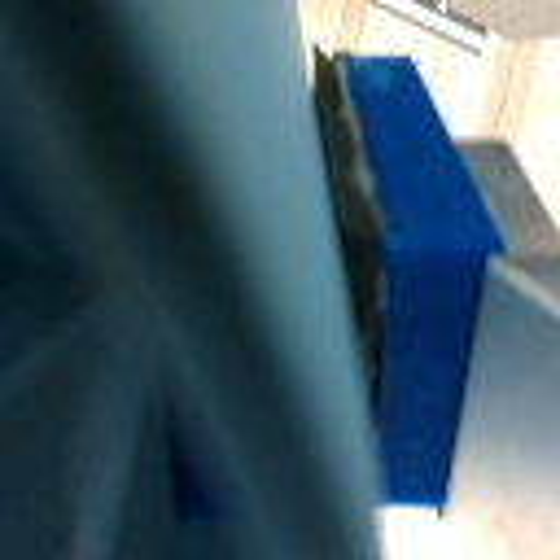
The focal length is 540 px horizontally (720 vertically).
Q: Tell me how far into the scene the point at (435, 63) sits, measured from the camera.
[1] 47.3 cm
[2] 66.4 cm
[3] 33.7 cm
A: [2] 66.4 cm
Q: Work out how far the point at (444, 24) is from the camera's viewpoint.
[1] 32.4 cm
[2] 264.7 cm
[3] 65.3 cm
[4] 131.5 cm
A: [3] 65.3 cm
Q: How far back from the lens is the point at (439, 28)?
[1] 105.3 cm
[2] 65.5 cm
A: [2] 65.5 cm
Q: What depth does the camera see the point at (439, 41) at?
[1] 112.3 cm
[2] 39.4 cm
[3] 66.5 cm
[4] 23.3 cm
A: [3] 66.5 cm
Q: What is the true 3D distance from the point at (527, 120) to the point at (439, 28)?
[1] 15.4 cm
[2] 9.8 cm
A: [1] 15.4 cm
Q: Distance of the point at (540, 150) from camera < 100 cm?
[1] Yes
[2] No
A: [1] Yes
